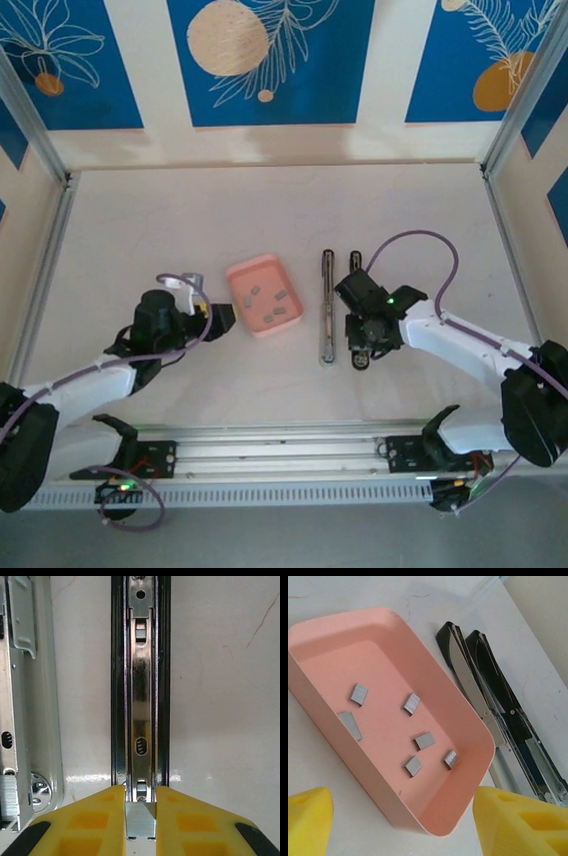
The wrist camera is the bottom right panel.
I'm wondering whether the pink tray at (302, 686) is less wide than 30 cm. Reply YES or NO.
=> YES
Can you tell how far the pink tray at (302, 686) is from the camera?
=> 16.4 cm
